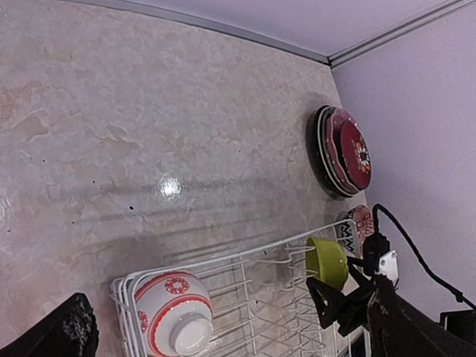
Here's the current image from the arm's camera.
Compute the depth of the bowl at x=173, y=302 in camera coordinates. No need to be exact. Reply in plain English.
Approximately 296 mm.
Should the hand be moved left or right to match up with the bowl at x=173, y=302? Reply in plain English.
It's left for the bowl at x=173, y=302.
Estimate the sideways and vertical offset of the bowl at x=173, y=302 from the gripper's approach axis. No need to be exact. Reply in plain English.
The gripper should go 53 mm left and 178 mm down.
